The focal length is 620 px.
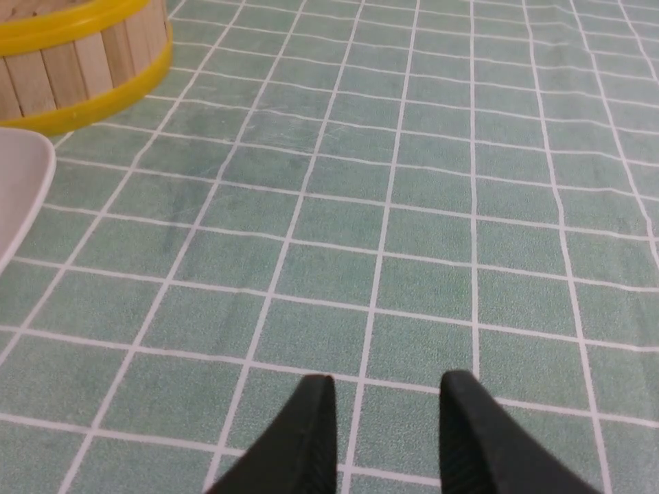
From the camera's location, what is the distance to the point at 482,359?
25.0 centimetres

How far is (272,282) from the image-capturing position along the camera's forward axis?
28.5 centimetres

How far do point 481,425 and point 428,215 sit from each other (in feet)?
0.774

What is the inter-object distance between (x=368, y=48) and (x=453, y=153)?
0.150 meters

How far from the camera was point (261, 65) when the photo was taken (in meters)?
0.448

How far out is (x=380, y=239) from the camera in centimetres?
30.7

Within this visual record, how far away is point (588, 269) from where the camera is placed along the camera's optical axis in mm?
292

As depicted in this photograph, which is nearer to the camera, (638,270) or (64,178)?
(638,270)

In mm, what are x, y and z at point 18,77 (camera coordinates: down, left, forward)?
(-87, 160, 332)

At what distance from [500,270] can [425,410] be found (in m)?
0.089

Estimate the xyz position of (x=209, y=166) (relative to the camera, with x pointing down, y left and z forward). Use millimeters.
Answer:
(-45, 67, 354)

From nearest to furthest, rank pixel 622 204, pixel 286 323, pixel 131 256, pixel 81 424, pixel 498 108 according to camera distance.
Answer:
pixel 81 424
pixel 286 323
pixel 131 256
pixel 622 204
pixel 498 108

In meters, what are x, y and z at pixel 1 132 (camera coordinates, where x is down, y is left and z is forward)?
(-0.051, 0.145, 0.286)

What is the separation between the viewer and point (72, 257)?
296 millimetres

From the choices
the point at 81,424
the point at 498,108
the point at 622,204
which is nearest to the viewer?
the point at 81,424

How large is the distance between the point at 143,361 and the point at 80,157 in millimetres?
157

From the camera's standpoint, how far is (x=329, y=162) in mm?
358

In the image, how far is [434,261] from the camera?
0.971ft

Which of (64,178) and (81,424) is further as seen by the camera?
(64,178)

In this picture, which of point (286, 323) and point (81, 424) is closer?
point (81, 424)

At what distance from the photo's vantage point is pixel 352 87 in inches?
16.85

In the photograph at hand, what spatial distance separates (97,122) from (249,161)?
0.325 feet

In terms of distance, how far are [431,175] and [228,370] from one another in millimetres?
167
